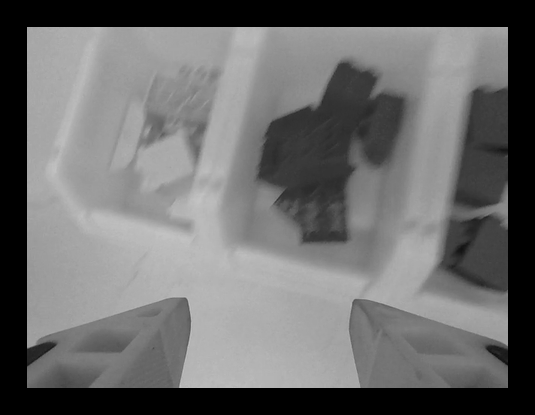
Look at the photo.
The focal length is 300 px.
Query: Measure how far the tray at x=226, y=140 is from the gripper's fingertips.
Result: 4.6 inches.
